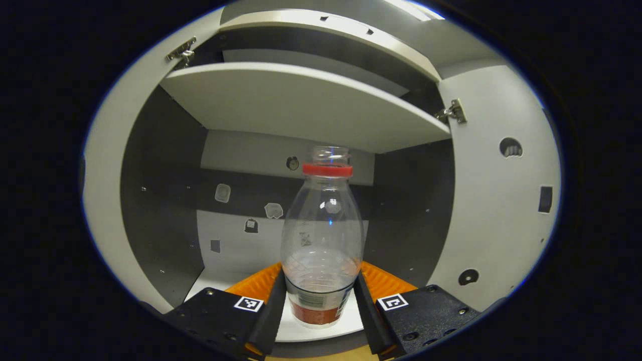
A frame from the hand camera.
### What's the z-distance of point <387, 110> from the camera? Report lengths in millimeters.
199 millimeters

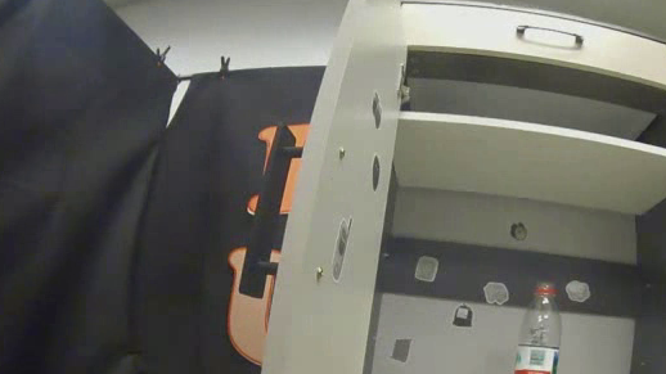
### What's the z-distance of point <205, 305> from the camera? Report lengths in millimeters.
941 millimeters

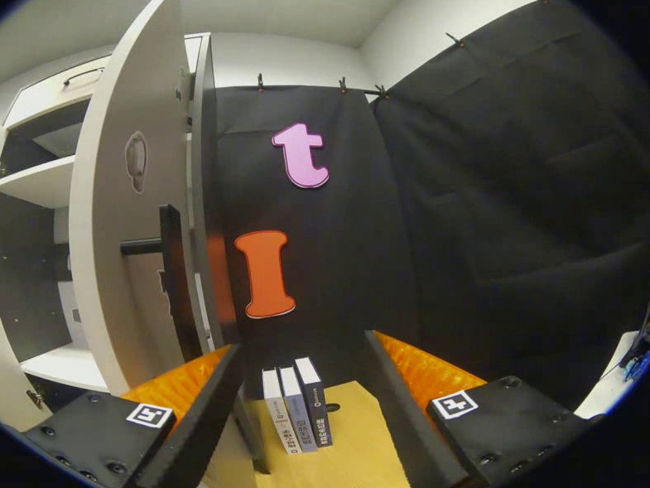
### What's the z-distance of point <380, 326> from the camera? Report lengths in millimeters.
956 millimeters

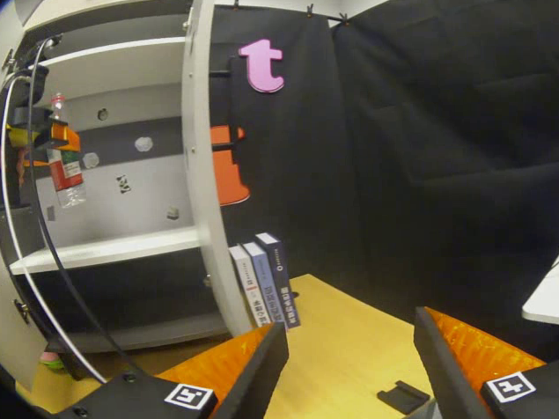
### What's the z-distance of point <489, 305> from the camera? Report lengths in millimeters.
799 millimeters

